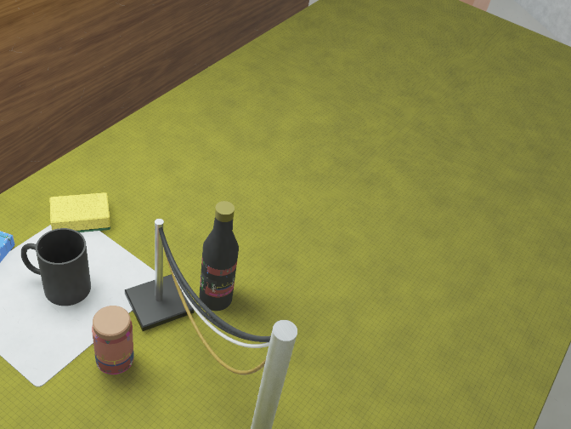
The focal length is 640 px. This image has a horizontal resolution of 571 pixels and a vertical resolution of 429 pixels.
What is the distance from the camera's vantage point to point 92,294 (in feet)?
3.695

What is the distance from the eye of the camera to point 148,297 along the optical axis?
112.1 centimetres

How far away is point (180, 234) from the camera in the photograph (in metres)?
1.258

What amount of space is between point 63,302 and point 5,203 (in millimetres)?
285

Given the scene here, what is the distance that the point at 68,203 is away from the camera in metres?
1.220

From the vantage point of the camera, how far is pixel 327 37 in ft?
6.136

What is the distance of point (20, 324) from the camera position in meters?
1.065

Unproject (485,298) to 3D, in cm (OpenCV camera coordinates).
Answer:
(39.0, 16.3, 125.4)

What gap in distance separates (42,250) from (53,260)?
0.156 feet

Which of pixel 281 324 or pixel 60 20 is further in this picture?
pixel 60 20

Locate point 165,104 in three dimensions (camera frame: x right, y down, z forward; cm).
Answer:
(-29.0, -26.5, 154.3)

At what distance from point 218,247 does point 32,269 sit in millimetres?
340

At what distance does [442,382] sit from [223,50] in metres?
1.439

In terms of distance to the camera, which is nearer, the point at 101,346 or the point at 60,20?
the point at 101,346

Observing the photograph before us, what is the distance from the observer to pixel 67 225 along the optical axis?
1200 millimetres

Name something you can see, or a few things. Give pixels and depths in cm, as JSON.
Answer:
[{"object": "bottle", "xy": [219, 260], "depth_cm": 104.6}, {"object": "sponge", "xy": [80, 212], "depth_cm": 120.9}, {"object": "mug", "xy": [65, 276], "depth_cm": 104.7}]

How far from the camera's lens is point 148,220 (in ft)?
4.176
